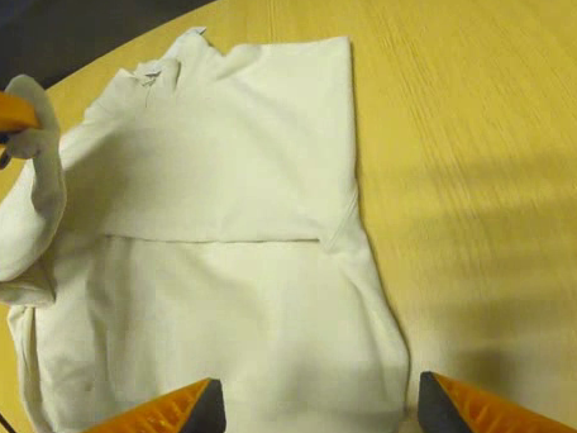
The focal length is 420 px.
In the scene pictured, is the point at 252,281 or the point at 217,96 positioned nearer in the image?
the point at 252,281

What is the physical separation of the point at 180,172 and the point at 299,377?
0.845 feet

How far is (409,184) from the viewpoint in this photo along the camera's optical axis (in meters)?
0.317

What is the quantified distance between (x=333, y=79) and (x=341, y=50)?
4.8cm

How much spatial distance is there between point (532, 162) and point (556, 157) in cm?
2.2

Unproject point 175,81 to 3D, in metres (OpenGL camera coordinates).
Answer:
(-0.151, 0.198, -0.491)

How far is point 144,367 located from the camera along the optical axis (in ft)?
1.088

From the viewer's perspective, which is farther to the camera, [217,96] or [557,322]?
[217,96]

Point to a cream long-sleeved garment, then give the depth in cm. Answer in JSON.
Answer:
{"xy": [230, 241], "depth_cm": 35.1}

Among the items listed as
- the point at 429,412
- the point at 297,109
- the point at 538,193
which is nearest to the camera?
the point at 429,412

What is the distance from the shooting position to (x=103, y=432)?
0.100m

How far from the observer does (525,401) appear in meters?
0.214

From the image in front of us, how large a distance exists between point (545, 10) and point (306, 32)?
11.35 inches

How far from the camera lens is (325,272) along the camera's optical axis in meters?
0.306

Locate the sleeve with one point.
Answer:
[28, 220]

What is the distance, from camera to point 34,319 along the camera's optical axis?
43.6 centimetres

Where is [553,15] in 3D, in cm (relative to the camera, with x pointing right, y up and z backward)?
(28.3, 24.5, -31.8)

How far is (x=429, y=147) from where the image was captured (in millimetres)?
323

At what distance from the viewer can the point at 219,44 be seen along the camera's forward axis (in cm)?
50.5
